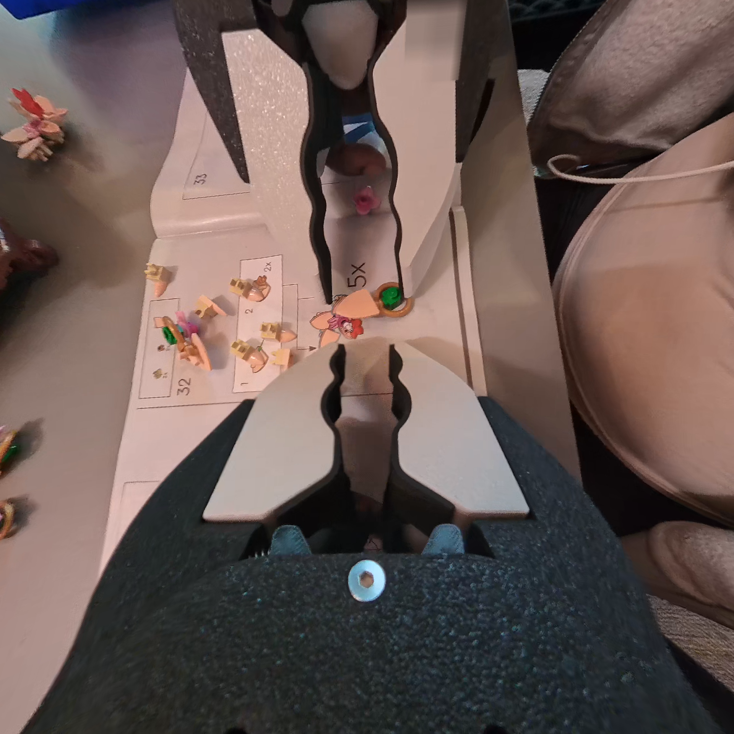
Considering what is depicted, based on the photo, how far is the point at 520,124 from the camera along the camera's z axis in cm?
17.2

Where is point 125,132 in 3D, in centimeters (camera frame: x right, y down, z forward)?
(-16.5, -16.1, 21.1)

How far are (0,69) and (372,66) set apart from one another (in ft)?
1.18

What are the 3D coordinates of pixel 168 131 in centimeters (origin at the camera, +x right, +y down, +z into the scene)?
(-13.3, -15.8, 20.6)

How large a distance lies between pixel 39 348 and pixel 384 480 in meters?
0.21

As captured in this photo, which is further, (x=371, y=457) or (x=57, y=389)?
(x=57, y=389)

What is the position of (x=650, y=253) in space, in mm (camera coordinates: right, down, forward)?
(166, -67, 181)

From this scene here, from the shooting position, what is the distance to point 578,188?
10.60 inches

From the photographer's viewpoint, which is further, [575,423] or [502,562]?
[575,423]

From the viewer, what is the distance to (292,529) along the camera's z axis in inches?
2.37

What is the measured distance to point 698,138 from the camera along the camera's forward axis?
0.605ft

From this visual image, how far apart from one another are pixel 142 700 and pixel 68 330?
207 millimetres

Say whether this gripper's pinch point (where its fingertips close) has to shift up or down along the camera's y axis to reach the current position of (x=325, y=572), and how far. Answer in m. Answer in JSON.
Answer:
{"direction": "down", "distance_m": 0.043}

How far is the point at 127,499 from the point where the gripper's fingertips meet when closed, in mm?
135

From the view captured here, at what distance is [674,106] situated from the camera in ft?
0.69

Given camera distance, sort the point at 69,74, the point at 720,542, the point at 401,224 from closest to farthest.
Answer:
1. the point at 401,224
2. the point at 720,542
3. the point at 69,74

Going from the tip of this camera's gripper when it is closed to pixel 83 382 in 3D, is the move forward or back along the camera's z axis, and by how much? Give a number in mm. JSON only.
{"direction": "forward", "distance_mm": 22}

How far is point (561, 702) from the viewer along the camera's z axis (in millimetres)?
38

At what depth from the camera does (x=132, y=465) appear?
151 millimetres

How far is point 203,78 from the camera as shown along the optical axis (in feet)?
0.33

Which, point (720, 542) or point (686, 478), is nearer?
point (720, 542)

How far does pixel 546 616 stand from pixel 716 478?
20.9cm

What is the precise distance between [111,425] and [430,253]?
0.587 ft

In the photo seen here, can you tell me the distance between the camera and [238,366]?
0.16 meters

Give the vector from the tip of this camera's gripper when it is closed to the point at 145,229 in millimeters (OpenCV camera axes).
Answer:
(-135, -75, 43)

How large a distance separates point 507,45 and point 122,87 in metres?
0.27

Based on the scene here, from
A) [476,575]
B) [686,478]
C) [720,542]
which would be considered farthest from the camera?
[686,478]
